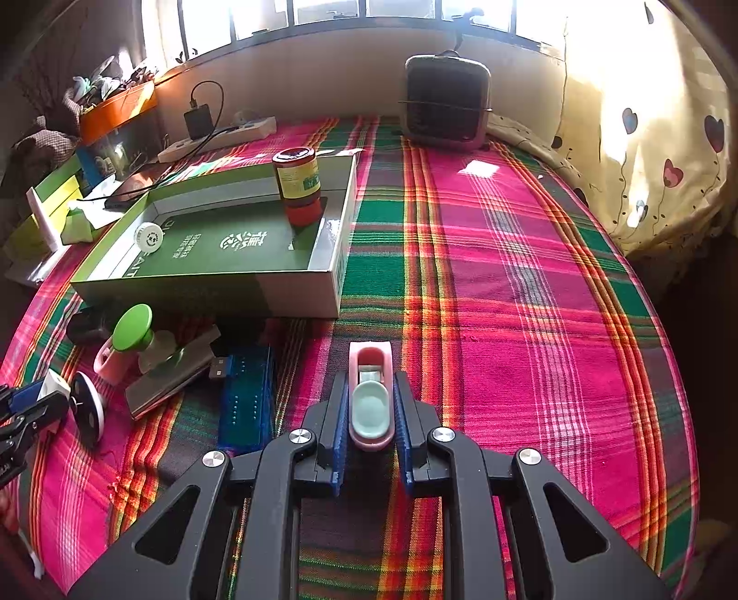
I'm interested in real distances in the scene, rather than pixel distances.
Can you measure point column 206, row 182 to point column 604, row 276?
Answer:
around 37.6 centimetres
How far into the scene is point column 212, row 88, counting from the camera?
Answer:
around 41.9 centimetres
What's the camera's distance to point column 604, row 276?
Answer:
around 17.2 centimetres
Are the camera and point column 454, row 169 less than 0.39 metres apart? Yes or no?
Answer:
yes
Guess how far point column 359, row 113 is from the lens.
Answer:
around 46.4 centimetres
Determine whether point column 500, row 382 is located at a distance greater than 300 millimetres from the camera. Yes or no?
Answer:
no
